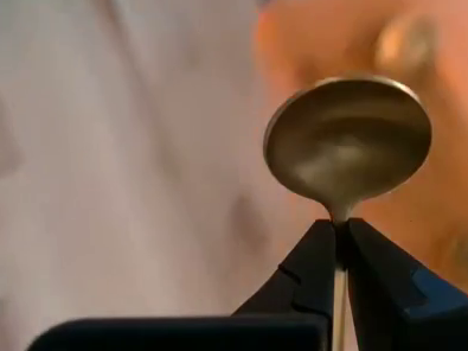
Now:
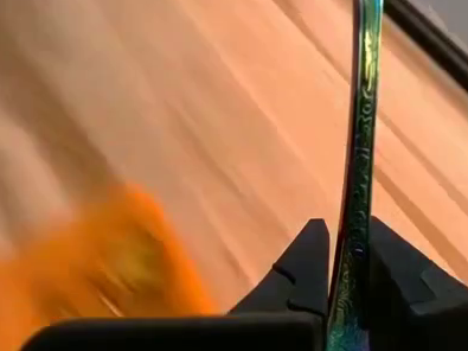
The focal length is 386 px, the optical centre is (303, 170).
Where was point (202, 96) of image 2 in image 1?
out of view
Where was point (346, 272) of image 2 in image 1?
on the gripper
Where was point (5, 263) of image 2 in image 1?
[251, 9]
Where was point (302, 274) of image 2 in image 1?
on the gripper
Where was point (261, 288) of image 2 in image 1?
on the gripper
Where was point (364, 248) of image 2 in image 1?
on the gripper
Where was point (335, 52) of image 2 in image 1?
out of view
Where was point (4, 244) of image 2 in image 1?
out of view
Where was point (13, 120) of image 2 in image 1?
out of view
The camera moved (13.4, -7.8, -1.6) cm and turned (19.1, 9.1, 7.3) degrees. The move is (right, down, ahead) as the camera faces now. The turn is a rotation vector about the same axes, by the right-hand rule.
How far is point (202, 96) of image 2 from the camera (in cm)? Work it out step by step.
Match in image 1: out of view, so can't triangulate
Estimated depth: about 35.5 cm
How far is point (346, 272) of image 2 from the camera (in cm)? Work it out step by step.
Match in image 1: it moves with the camera, so can't triangulate
Estimated depth: about 8.9 cm
